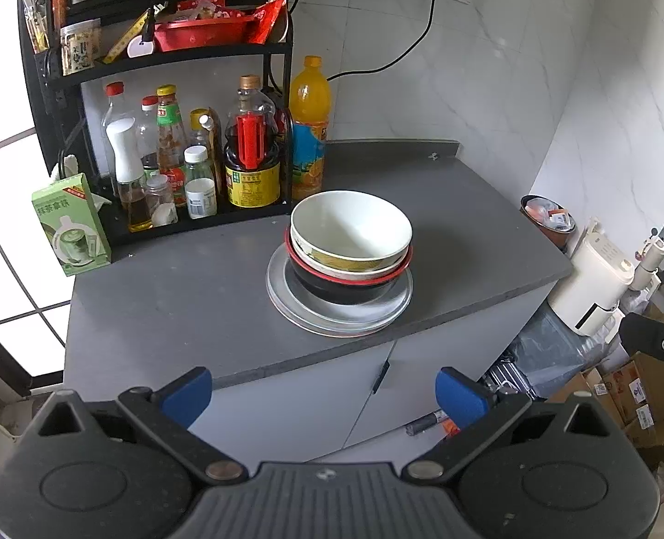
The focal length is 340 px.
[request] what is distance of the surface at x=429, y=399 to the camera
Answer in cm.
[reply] ~88.7 centimeters
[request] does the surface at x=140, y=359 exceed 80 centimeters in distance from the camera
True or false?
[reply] false
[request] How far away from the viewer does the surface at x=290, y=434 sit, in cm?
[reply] ~64.3 centimeters
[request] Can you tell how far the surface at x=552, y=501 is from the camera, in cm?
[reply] ~4.1 centimeters
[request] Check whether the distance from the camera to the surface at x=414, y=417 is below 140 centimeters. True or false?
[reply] true
